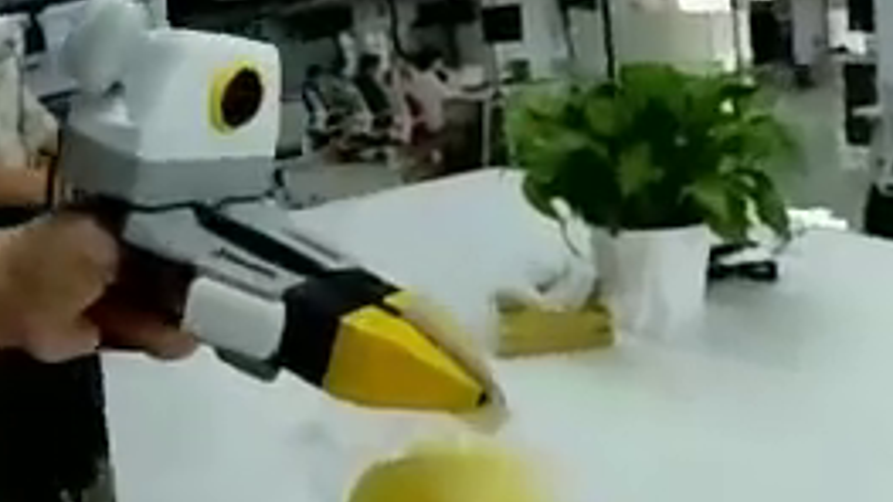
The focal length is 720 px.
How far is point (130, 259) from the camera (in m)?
0.229
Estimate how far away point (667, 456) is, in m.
0.609
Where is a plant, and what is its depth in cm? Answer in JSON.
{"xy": [663, 147], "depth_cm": 77.0}
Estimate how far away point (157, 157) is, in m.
0.222
